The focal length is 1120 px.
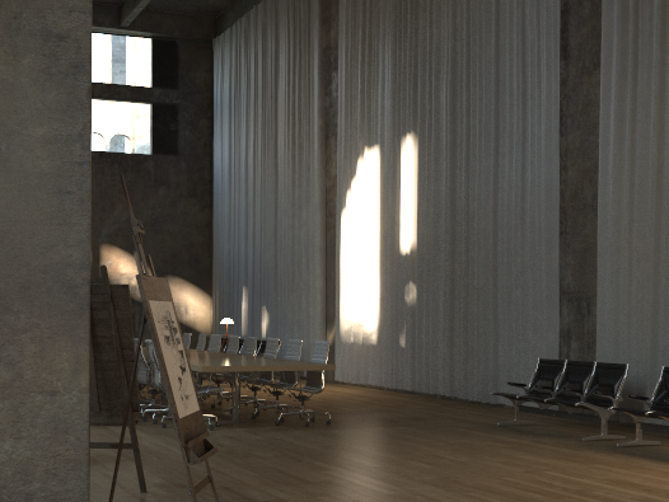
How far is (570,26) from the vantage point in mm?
14957

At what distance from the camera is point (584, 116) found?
14570 millimetres

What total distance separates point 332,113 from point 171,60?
30.3ft

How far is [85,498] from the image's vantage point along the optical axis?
19.3 feet

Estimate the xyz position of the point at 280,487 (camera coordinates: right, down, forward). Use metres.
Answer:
(-0.42, 1.82, 8.52)

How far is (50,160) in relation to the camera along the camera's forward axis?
5919 mm

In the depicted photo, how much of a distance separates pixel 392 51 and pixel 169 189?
12130 millimetres

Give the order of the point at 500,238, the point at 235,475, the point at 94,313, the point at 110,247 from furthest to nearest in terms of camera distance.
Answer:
the point at 110,247
the point at 500,238
the point at 235,475
the point at 94,313

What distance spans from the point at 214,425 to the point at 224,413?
5.29 ft

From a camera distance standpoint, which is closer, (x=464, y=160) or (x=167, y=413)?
(x=167, y=413)

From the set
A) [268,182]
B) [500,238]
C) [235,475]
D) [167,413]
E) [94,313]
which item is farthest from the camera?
[268,182]

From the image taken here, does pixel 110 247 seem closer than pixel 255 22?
No

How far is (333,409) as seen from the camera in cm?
1577

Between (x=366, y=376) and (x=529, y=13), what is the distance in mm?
7652

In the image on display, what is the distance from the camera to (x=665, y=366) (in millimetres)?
12570

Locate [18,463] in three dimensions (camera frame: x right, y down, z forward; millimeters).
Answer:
(-1626, 1096, 5770)

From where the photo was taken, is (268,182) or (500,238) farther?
(268,182)

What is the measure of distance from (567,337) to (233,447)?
18.1 ft

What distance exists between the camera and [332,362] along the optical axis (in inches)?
880

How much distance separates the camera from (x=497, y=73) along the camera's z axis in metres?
16.4

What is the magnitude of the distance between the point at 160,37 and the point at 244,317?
839cm

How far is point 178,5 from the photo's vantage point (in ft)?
97.3

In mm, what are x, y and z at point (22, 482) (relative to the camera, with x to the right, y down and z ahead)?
(-1609, 1196, 5771)
